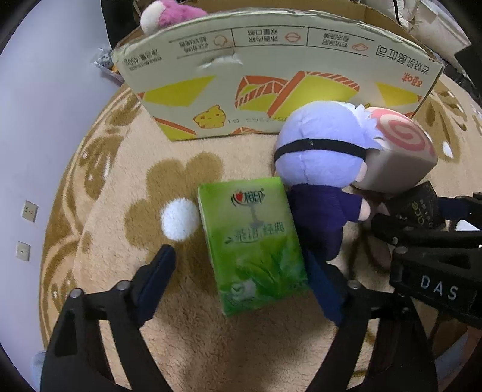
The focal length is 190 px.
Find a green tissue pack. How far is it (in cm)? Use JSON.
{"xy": [255, 251], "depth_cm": 9.3}
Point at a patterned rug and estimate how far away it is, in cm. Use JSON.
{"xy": [124, 175], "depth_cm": 16.6}
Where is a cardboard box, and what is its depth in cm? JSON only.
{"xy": [228, 72], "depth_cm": 9.8}
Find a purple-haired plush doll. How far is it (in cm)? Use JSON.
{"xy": [317, 175], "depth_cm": 9.7}
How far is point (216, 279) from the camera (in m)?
0.09
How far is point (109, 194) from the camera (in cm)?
16.1
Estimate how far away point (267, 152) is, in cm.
15.4
